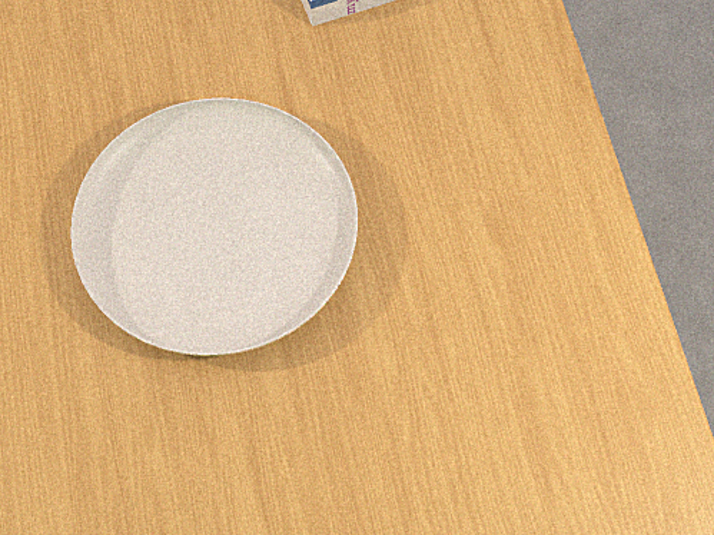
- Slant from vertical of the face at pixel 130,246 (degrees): 90
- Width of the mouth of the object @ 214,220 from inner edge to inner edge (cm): 25
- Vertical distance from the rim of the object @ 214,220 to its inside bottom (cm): 2
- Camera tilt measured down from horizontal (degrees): 65
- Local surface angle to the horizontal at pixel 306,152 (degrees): 26
